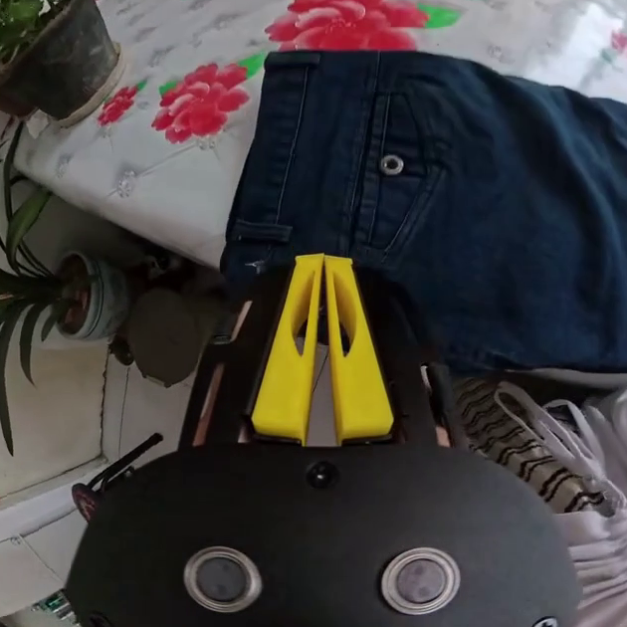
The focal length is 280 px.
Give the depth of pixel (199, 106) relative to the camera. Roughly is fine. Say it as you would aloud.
twenty-seven centimetres
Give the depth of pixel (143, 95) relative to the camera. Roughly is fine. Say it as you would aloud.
twenty-nine centimetres
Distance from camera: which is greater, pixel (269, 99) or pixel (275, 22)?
pixel (275, 22)
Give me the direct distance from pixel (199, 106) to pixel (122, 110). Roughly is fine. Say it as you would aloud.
sixteen centimetres
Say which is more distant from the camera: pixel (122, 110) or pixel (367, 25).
pixel (122, 110)
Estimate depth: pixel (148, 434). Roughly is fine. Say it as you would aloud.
one hundred forty-one centimetres
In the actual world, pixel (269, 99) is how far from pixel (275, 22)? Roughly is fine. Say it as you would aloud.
twenty centimetres
